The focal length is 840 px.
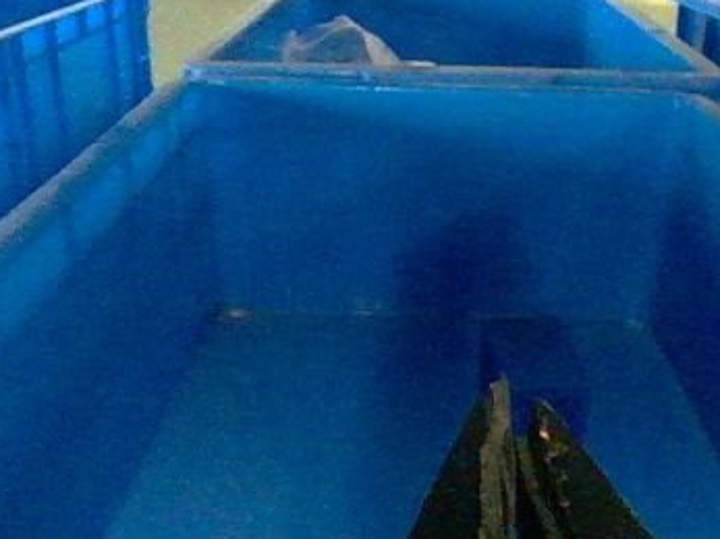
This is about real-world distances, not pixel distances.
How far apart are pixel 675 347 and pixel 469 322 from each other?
5.23 inches

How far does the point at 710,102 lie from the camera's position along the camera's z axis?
0.466 m

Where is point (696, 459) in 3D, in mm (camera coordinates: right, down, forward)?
(176, 99, 423)

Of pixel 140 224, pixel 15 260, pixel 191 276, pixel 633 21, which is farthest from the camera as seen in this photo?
pixel 633 21

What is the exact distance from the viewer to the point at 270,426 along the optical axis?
0.470 meters

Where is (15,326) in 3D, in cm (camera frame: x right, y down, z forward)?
(-11.8, 1.9, 30.1)

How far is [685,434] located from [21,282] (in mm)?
335

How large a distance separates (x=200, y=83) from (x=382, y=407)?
0.222 meters

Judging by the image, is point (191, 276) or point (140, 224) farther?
point (191, 276)

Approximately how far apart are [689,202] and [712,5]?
42.8 cm

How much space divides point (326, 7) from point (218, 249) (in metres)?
0.493

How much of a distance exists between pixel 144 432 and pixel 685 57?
0.431 metres

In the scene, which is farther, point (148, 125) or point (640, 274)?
point (640, 274)

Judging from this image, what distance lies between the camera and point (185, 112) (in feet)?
1.626

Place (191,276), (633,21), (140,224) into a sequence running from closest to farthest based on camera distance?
(140,224), (191,276), (633,21)

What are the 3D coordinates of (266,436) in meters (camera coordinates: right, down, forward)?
(-0.050, 0.090, 0.463)

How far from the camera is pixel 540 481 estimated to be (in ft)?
0.278

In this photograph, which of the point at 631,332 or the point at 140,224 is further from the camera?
the point at 631,332

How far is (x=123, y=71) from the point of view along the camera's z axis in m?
0.909

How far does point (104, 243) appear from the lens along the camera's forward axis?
1.240ft

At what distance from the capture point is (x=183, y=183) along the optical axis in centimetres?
49.0

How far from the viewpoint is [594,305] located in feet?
1.784

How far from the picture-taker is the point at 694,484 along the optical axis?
409 millimetres
